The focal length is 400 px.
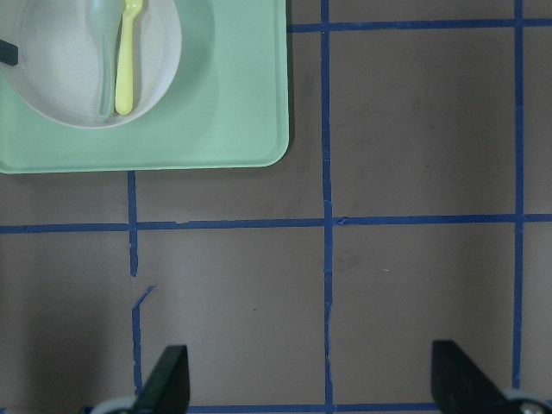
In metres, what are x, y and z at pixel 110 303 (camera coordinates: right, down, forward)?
(-0.211, 0.120, 0.508)

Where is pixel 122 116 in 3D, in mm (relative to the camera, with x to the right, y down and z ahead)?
(-187, -112, 484)

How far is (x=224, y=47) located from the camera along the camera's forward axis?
1.599 ft

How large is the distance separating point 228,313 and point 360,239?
0.628 feet

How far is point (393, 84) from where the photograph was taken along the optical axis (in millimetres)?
490

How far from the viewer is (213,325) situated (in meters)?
0.509

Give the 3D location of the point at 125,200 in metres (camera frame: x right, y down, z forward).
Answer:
(-0.189, -0.010, 0.500)

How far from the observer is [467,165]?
496 millimetres

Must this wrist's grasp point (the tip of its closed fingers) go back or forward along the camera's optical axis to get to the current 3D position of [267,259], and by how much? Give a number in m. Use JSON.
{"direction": "forward", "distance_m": 0.344}

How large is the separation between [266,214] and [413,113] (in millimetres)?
220

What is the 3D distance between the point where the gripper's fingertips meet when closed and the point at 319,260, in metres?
0.346

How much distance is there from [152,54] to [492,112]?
0.423 meters

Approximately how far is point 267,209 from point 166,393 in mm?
386

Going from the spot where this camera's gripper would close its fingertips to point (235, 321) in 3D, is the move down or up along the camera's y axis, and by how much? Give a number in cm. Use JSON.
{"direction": "down", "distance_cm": 8.6}

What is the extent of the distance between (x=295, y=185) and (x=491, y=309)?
11.59 inches

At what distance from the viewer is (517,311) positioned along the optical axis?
507mm

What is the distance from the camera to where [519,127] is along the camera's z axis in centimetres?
49.3

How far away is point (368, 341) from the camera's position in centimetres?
51.0

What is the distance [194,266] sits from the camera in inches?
19.87

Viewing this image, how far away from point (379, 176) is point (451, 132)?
0.104 metres

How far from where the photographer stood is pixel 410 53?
0.488m

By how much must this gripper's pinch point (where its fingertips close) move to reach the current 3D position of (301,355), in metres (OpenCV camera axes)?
(0.019, 0.131, 0.351)
